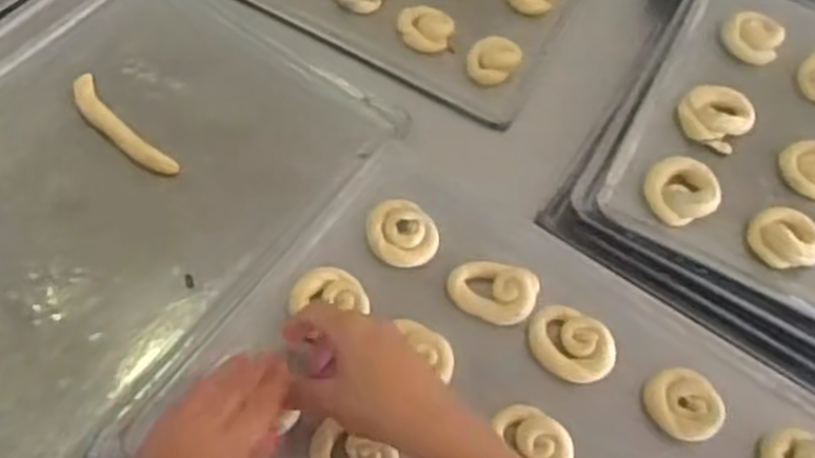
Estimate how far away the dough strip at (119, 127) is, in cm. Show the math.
Opposite edges: (74, 80), (170, 178)
Actual size ~ 12.3 cm
Size in the image = sqrt((170 - 74)**2 + (178 - 80)**2) = 137 px
Focal length ~ 830 px
Distance = focal length * actual size / size in the image = 830 * 12.3 / 137 = 74.5 cm
